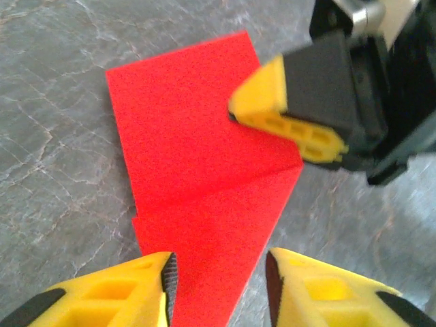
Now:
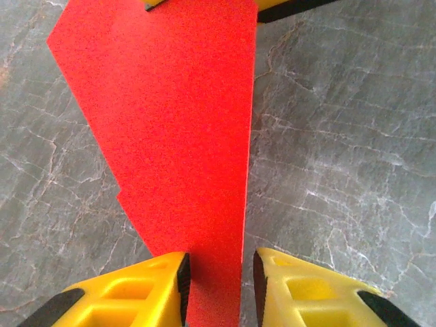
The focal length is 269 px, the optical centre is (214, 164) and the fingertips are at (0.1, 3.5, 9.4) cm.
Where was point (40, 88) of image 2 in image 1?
[43, 71]
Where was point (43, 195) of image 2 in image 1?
[25, 180]
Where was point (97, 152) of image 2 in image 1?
[98, 160]
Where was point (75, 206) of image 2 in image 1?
[63, 201]
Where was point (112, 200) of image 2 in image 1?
[106, 207]
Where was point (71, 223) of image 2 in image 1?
[55, 216]
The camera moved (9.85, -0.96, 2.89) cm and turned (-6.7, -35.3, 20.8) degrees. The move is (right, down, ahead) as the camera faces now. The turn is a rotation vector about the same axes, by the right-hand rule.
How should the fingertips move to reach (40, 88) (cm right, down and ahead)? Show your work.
In image 1: (43, 71)
Lens distortion: small
Corrected for the turn = (43, 71) rotated by (6.7, 35.3, -20.8) degrees = (200, 85)
Shift in x = 200 − 40 = 160 px
Pixels from centre = 200 − 214 = -14 px
Depth = (focal length × move right − pixels from centre × move ahead) / shift = (269 × 9.85 − (-14) × 2.89) / 160 = (2649.65 − (-40.46)) / 160 = 2690.11 / 160 = 16.8 cm
Right of the camera = (x − centre x) × depth / focal length = (40 − 214) × 16.8 / 269 = -10.9 cm
Down from the camera = (y − centre y) × depth / focal length = (88 − 164) × 16.8 / 269 = -4.7 cm
From the fingertips = (right, down, depth) − fingertips = (-10.9, -4.7, 16.8) − (0.1, 3.5, 9.4) = (-11.0, -8.2, 7.4) cm
Would the fingertips close on that exact spot? no
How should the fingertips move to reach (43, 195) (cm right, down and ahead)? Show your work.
In image 1: (25, 180)
Lens distortion: small
Corrected for the turn = (25, 180) rotated by (6.7, 35.3, -20.8) degrees = (222, 175)
Shift in x = 222 − 43 = 179 px
Pixels from centre = 222 − 214 = 8 px
Depth = (focal length × move right − pixels from centre × move ahead) / shift = (269 × 9.85 − 8 × 2.89) / 179 = (2649.65 − 23.12) / 179 = 2626.53 / 179 = 14.7 cm
Right of the camera ≈ -9.5 cm
Down from the camera ≈ 1.8 cm
From the fingertips = (right, down, depth) − fingertips = (-9.5, 1.8, 14.7) − (0.1, 3.5, 9.4) = (-9.6, -1.7, 5.3) cm
Would the fingertips close on that exact spot? no
